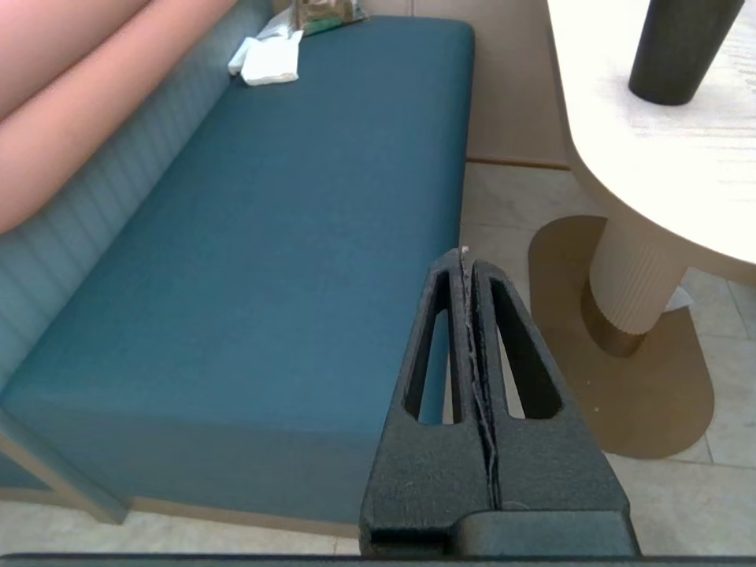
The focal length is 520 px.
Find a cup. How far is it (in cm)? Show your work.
Location: (679, 49)
Opposite edges: (641, 35), (715, 56)
Apparent size = sqrt((715 - 641)^2 + (56 - 35)^2) = 77 px
True size ≈ 6.5 cm
Depth = focal length * true size / apparent size = 520 * 6.5 / 77 = 43.9 cm
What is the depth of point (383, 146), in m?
0.904
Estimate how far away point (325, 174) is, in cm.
85.0
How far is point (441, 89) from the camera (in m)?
1.046
